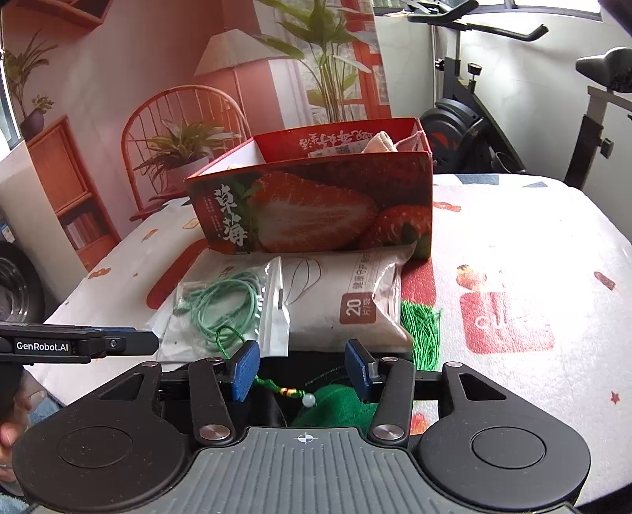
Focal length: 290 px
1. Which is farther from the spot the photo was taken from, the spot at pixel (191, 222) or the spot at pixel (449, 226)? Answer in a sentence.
The spot at pixel (191, 222) is deeper.
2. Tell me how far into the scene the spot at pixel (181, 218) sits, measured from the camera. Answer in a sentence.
The camera is 24.2 inches from the spot at pixel (181, 218).
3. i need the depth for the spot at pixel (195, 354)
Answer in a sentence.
It's about 11.0 inches away.
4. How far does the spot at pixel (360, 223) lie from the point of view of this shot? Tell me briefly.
Maybe 12.8 inches.
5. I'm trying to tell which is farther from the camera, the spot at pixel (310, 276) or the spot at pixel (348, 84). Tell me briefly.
the spot at pixel (348, 84)
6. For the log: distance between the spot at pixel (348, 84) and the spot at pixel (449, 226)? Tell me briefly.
Close to 28.2 inches.
